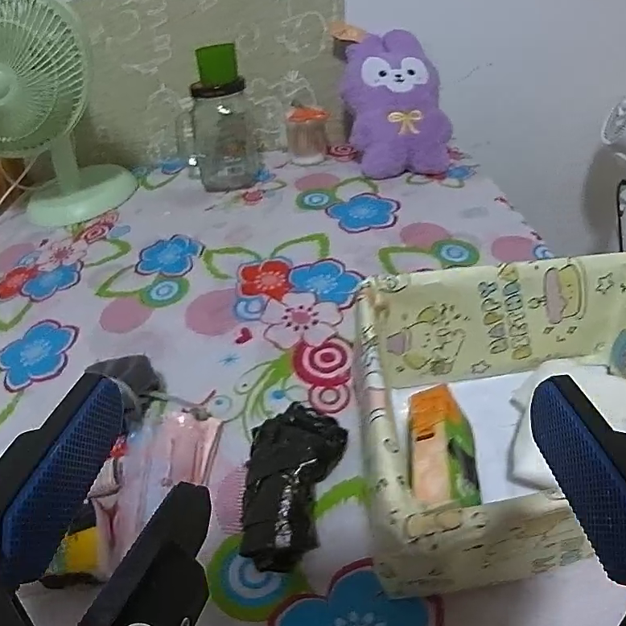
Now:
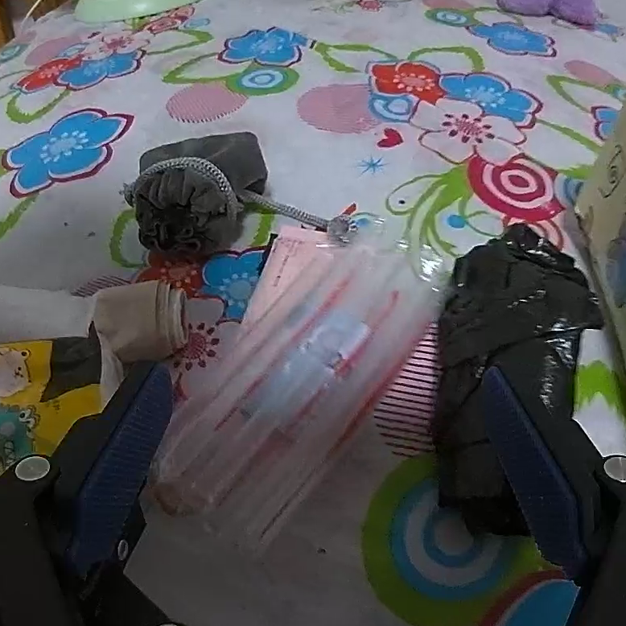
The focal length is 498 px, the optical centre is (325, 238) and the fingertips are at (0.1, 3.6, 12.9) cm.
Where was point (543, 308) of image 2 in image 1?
[286, 455]
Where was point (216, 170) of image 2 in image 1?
[124, 385]
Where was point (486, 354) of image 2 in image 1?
[258, 480]
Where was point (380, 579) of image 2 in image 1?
[216, 595]
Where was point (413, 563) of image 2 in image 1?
[232, 587]
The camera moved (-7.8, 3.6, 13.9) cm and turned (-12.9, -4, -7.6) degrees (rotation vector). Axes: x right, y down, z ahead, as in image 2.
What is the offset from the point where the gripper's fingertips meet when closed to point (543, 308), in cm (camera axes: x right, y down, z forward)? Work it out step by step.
In image 1: (286, 455)
Lens distortion: too large to triangulate
Depth ≈ 13.4 cm
Right of the camera ≈ 6.4 cm
Down from the camera ≈ 2.1 cm
From the fingertips = (right, down, depth) - fingertips = (6.4, 2.1, 13.4) - (0.1, 3.6, 12.9) = (6.3, -1.5, 0.5) cm
Would closing now pinch that exact spot? no
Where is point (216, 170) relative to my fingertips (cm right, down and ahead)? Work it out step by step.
In image 1: (124, 385)
Lens distortion: too large to triangulate
Depth ≈ 18.6 cm
Right of the camera = (x - centre x) * depth / focal length = (216 - 325) * 18.6 / 498 = -4.1 cm
Down from the camera = (y - centre y) * depth / focal length = (170 - 238) * 18.6 / 498 = -2.5 cm
From the fingertips = (right, down, depth) - fingertips = (-4.1, -2.5, 18.6) - (0.1, 3.6, 12.9) = (-4.2, -6.1, 5.7) cm
Would closing now pinch that exact spot? no
